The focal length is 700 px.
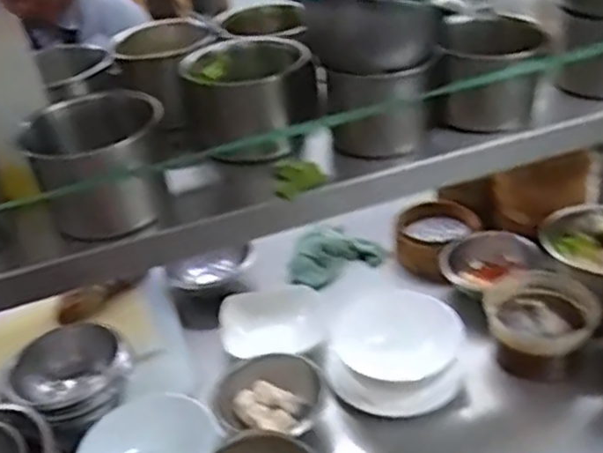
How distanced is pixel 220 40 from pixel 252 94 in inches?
4.87

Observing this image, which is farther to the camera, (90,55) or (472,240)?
(472,240)

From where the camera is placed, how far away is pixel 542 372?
3.051 ft

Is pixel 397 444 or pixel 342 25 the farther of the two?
pixel 397 444

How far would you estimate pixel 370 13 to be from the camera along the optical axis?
1.986 ft

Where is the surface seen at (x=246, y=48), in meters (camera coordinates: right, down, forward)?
(-0.057, -0.181, 0.720)

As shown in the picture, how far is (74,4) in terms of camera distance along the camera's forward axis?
1.11 meters

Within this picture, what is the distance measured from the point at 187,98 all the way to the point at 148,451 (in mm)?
436

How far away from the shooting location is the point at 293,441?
2.772 ft

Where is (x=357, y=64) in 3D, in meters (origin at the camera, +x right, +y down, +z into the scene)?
(0.050, -0.144, 0.627)

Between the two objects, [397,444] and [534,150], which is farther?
[397,444]

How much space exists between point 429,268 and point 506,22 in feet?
1.77

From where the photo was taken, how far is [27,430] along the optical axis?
80.9 cm

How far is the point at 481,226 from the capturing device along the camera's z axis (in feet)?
3.80

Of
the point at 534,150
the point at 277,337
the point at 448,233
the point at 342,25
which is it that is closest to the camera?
the point at 342,25

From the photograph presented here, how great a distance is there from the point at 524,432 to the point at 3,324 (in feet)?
2.52

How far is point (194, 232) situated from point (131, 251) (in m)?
0.06

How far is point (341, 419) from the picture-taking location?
0.88m

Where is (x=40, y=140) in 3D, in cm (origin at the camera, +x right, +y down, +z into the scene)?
(-24.1, -7.9, 65.4)

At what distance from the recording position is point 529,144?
0.70m

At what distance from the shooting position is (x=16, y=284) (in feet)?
1.98

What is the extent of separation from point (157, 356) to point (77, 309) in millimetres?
153

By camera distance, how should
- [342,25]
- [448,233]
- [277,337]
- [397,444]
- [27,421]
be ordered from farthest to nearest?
[448,233] > [277,337] > [397,444] > [27,421] > [342,25]
